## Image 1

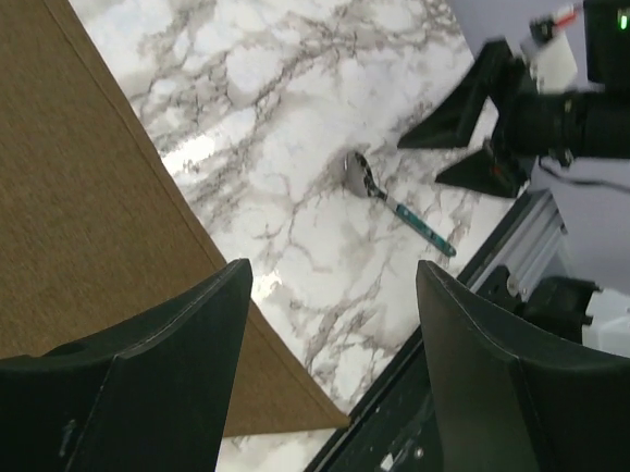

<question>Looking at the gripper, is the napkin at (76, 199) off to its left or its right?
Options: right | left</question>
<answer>left</answer>
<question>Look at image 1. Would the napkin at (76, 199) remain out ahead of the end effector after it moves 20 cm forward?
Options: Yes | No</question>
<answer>No</answer>
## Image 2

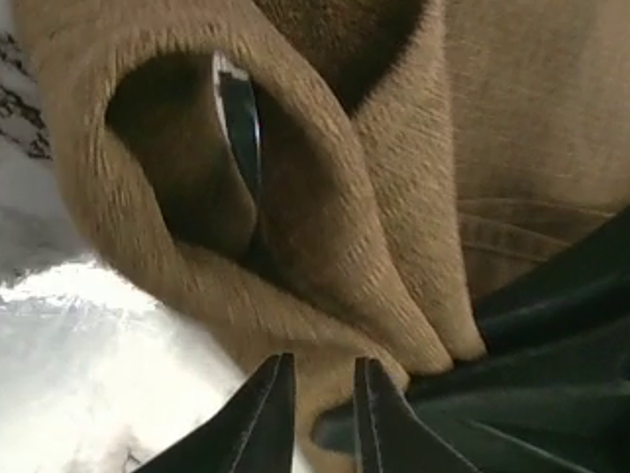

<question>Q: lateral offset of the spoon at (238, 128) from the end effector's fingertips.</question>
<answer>1.9 cm left</answer>
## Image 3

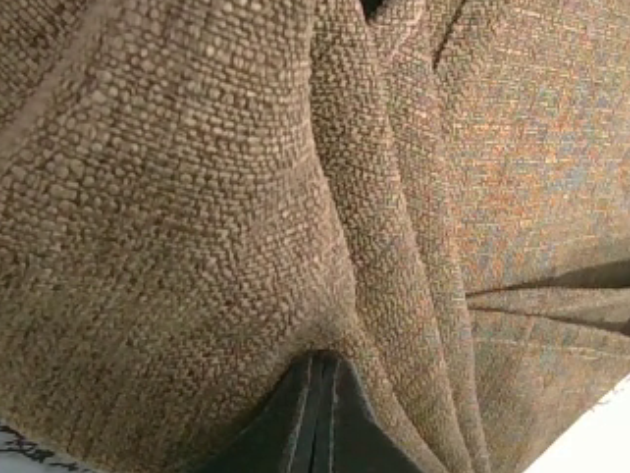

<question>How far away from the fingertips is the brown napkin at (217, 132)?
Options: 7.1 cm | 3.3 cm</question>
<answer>7.1 cm</answer>
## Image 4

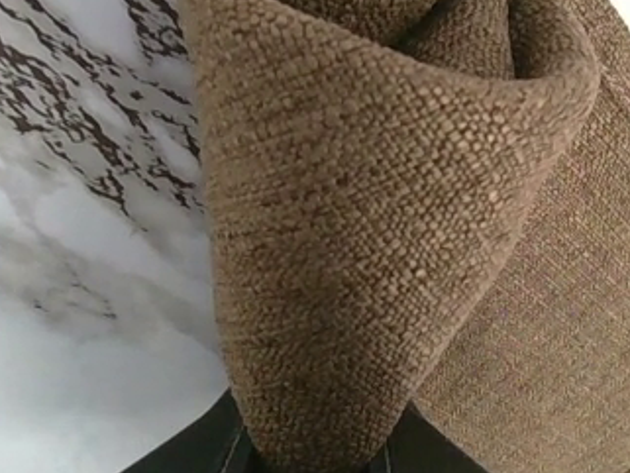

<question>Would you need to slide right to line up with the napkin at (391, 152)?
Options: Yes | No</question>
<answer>Yes</answer>
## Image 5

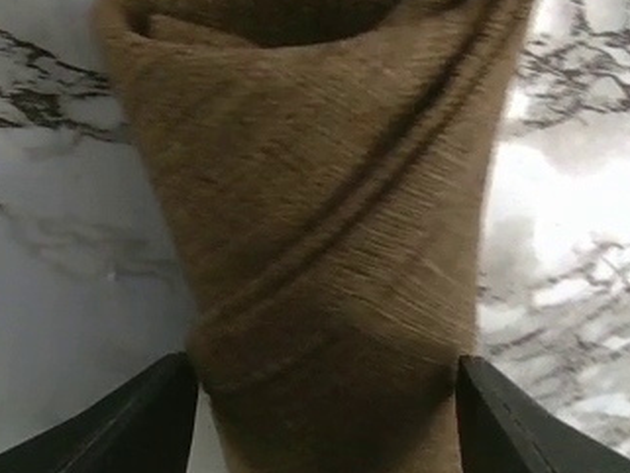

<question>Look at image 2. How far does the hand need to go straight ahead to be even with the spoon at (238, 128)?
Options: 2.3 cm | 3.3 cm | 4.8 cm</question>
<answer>4.8 cm</answer>
